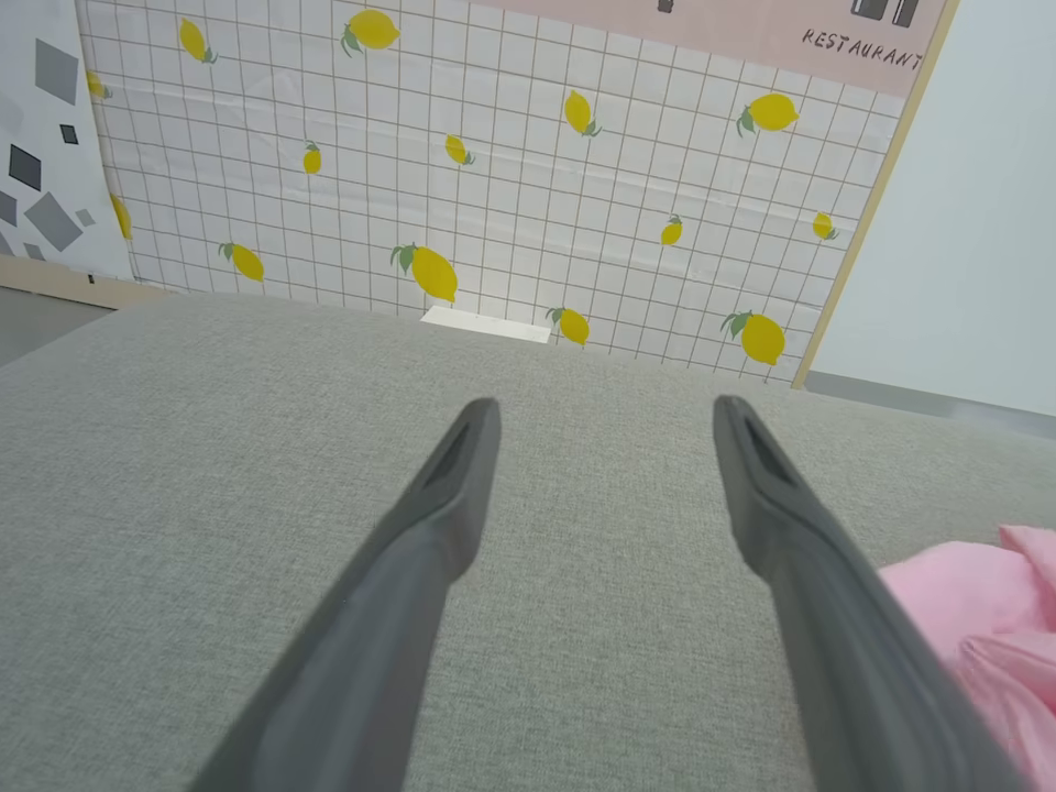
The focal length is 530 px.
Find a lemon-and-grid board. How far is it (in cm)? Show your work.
Pixel: (403, 155)
Endpoints: (97, 111), (854, 228)
Span in the image = sqrt((854 - 97)**2 + (228 - 111)**2) = 766 px
Physical span ~ 124.1 cm
Distance = focal length * physical span / span in the image = 530 * 124.1 / 766 = 85.9 cm
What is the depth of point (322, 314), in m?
0.431
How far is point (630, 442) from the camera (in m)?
0.330
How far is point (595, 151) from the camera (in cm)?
81.5
